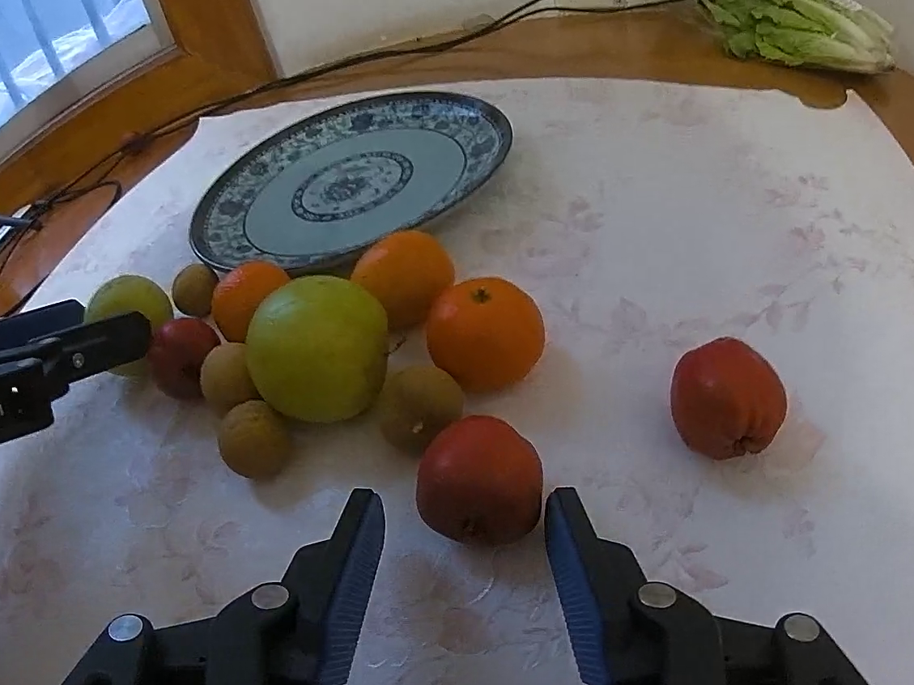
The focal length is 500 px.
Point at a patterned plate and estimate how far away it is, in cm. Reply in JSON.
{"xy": [272, 215], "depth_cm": 24.3}
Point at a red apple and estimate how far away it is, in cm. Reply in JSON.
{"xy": [478, 478], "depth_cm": 11.2}
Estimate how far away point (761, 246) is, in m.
0.18
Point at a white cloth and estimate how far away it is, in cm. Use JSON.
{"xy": [709, 219], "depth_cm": 19.1}
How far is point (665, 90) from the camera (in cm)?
27.9
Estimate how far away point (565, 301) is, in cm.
17.7
